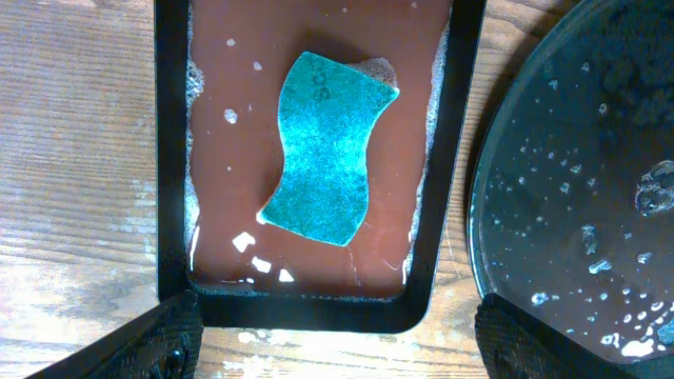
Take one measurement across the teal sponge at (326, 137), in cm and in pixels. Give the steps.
Real size ≈ 11.4 cm
Edges: (300, 235), (347, 65)
Apparent size = √((347 − 300)² + (235 − 65)²) = 176 px
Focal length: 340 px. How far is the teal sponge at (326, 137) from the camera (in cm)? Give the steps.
Depth = focal length × real size ÷ apparent size = 340 × 11.4 ÷ 176 = 22.0 cm
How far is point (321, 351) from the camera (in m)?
0.295
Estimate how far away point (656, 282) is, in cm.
30.3
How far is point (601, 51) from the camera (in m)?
0.245
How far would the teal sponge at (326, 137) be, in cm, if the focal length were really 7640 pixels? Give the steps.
Depth = focal length × real size ÷ apparent size = 7640 × 11.4 ÷ 176 = 494.9 cm
